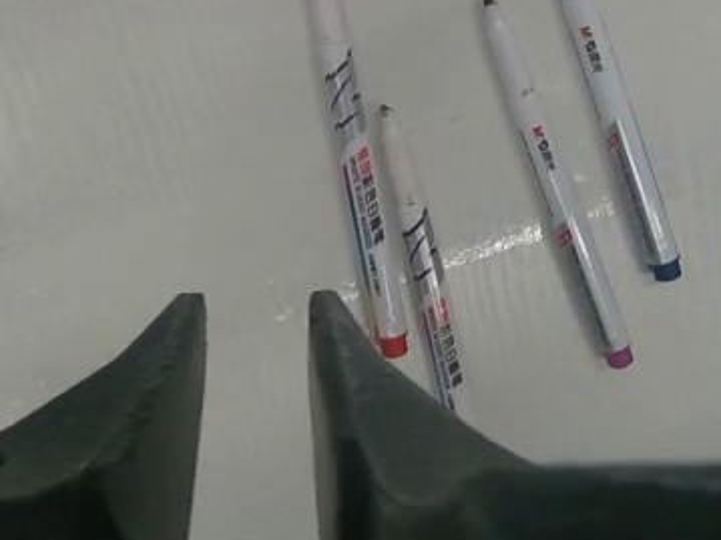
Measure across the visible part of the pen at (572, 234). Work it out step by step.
Physical size ≈ 12.9 cm
Opposite edges: (482, 1), (624, 366)
Size in the image = √((624 - 482)² + (366 - 1)²) = 392 px
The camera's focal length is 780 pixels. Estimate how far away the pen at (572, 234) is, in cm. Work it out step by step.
Distance = focal length · physical size / size in the image = 780 · 12.9 / 392 = 25.7 cm
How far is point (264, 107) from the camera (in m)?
0.234
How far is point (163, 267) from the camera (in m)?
0.236
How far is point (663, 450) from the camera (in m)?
0.274
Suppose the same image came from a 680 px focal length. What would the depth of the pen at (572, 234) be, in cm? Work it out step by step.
Distance = focal length · physical size / size in the image = 680 · 12.9 / 392 = 22.4 cm
